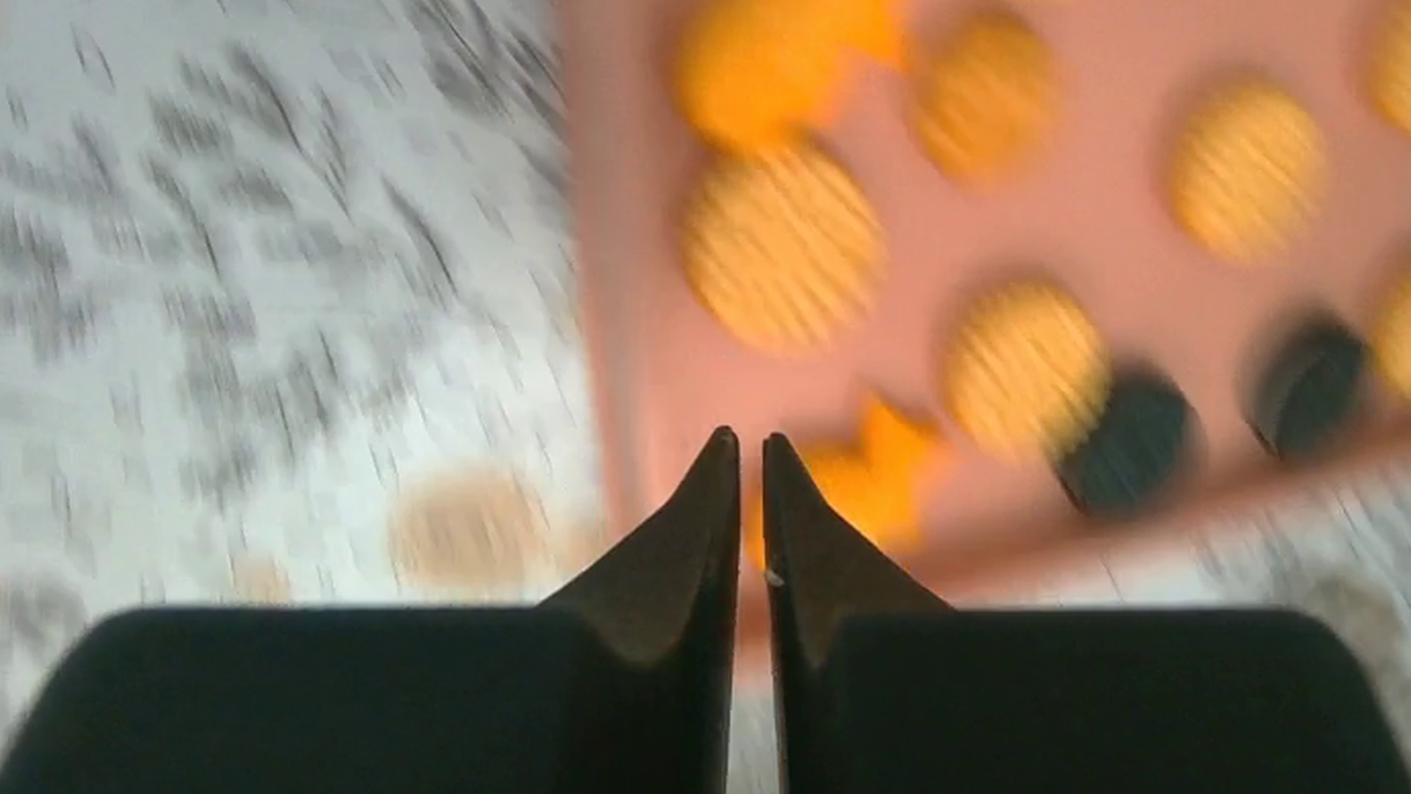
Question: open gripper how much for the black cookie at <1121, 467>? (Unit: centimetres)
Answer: 4.9 cm

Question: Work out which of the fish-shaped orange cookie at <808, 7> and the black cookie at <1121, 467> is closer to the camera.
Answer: the fish-shaped orange cookie

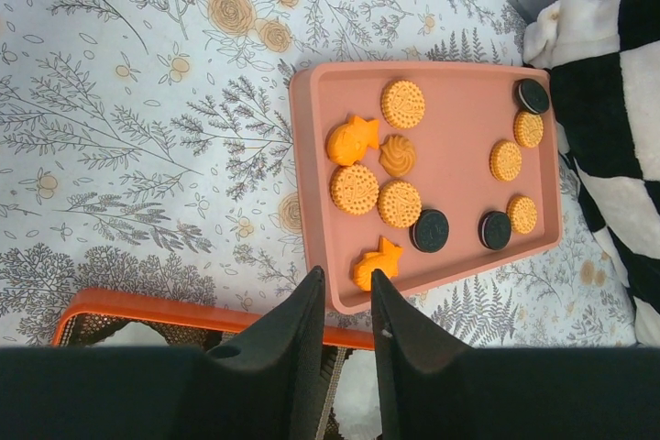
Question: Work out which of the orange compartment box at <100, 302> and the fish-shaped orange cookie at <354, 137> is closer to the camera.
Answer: the orange compartment box

